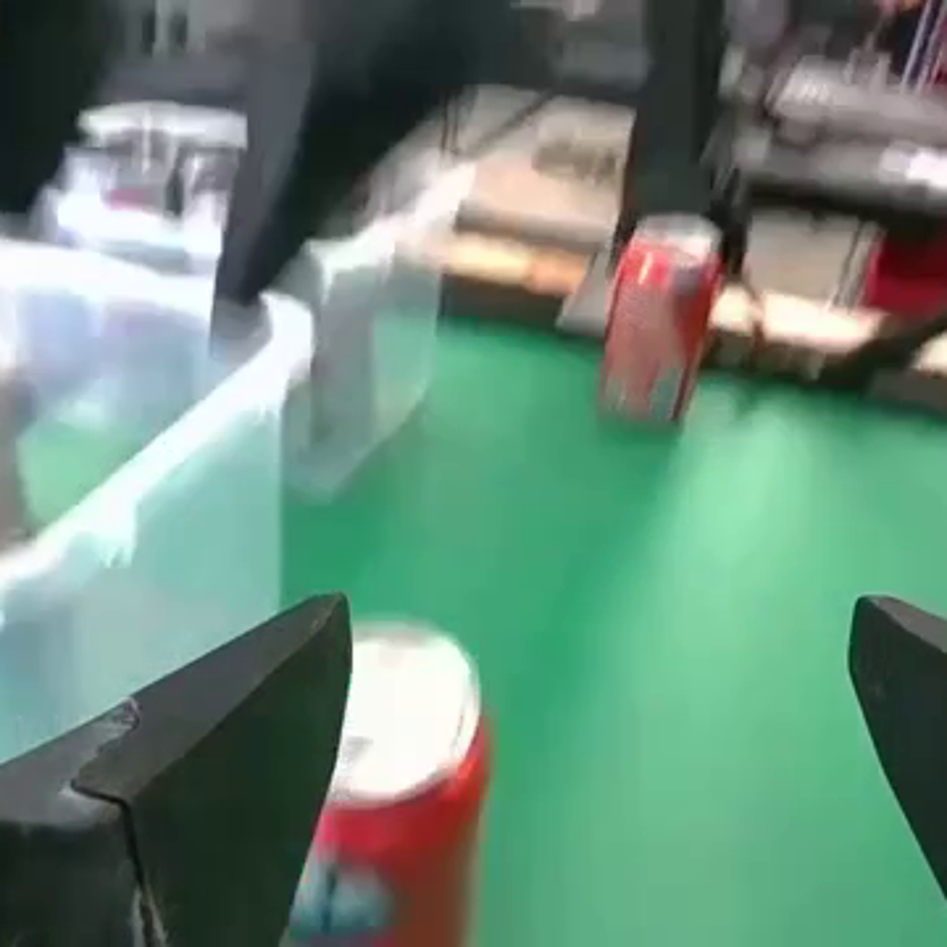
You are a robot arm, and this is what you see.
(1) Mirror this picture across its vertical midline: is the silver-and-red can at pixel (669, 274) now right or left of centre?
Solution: left
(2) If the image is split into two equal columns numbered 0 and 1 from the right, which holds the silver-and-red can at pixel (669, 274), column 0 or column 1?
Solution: column 0
